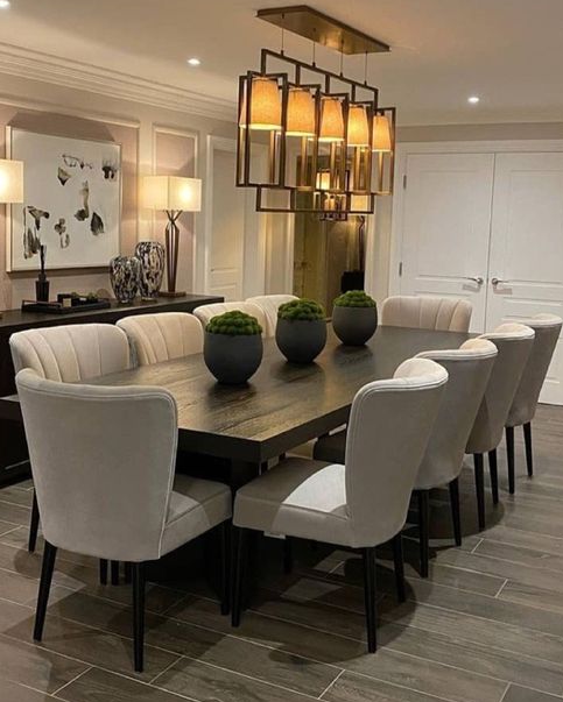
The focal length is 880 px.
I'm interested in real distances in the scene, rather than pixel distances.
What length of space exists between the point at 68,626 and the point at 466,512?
217 cm

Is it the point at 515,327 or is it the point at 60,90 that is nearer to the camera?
the point at 515,327

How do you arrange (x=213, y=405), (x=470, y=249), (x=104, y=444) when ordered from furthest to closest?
(x=470, y=249) > (x=213, y=405) > (x=104, y=444)

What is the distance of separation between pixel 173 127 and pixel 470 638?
4.70 meters

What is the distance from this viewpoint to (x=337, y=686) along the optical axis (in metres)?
2.72

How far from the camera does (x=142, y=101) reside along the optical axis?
6255mm

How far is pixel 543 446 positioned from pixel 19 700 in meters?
4.19

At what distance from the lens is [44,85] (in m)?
5.34

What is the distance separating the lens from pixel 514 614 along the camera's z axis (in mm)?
3296

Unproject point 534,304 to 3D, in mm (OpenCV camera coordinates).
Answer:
(2084, -384, 7371)

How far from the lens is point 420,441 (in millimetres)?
2950

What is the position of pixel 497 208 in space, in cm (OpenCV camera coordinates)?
(179, -118, 741)

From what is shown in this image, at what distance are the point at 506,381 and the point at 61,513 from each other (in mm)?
2278

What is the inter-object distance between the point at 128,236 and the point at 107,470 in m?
3.86

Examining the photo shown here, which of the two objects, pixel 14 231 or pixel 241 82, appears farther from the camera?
pixel 14 231

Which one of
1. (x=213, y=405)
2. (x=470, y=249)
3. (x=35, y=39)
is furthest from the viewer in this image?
(x=470, y=249)

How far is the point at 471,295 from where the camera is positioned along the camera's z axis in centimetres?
761

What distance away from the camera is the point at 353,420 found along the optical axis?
108 inches

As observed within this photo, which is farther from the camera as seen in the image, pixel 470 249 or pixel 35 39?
pixel 470 249

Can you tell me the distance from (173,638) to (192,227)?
4459 mm

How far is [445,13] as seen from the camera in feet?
12.8

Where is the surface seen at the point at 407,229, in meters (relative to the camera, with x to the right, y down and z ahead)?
(1.10, -1.06, 7.81)

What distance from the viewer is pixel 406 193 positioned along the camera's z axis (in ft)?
25.5
